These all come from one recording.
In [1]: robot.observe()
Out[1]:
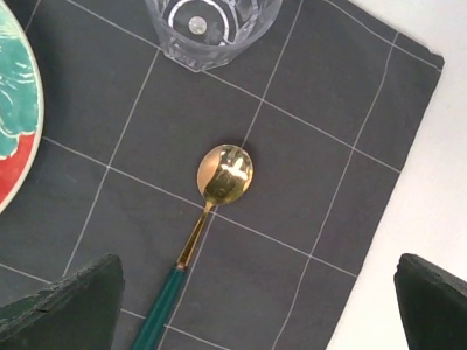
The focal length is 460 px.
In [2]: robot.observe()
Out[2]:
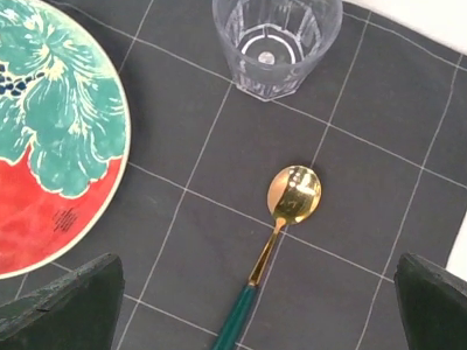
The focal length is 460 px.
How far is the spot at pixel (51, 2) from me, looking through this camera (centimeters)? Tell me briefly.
Roughly 39.3 centimetres.
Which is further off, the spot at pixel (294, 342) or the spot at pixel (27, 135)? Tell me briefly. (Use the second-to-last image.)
the spot at pixel (294, 342)
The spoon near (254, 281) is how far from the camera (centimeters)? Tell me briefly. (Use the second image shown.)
35.3 centimetres, roughly.
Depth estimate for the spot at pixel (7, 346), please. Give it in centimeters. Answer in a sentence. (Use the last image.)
The depth is 8.2 centimetres.
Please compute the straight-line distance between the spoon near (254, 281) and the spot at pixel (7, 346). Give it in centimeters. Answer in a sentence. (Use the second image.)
It comes to 28.2 centimetres.
